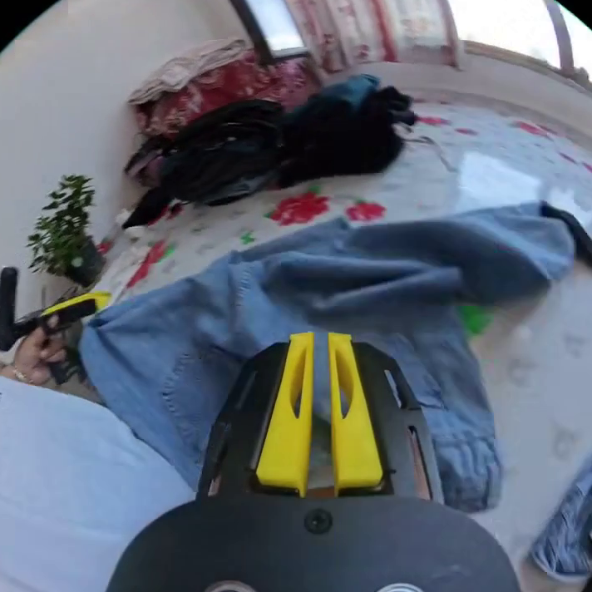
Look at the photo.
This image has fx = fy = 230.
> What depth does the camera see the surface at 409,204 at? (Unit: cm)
Its depth is about 49.3 centimetres.
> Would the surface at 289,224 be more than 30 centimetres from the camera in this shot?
Yep.
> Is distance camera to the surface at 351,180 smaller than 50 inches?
Yep.
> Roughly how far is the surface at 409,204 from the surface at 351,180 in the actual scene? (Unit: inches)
Looks like 8.2 inches.
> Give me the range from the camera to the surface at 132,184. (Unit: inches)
The camera is 51.0 inches from the surface at 132,184.
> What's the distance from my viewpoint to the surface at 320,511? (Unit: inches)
Roughly 1.5 inches from the viewpoint.
